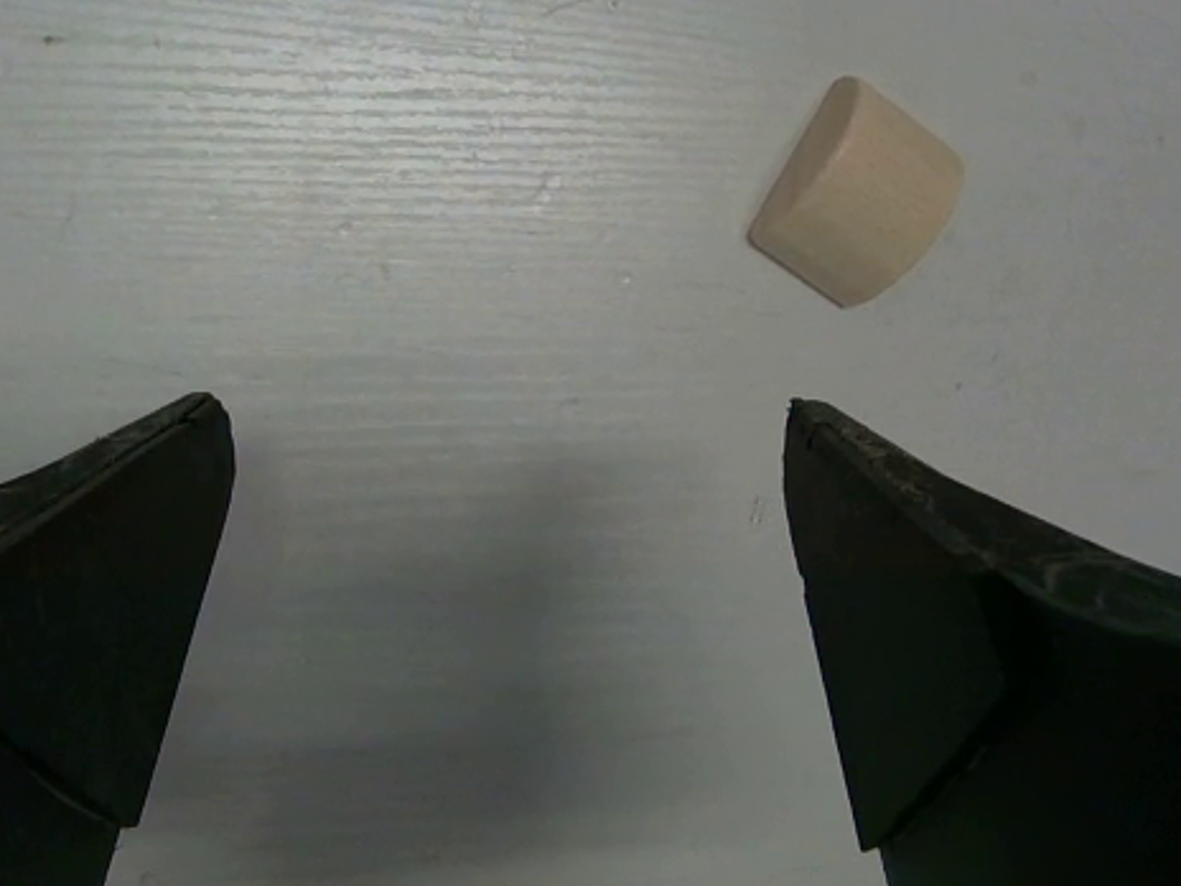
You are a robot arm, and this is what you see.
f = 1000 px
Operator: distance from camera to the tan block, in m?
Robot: Approx. 0.204 m.
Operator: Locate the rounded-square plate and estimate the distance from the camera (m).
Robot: Rounded-square plate not found.
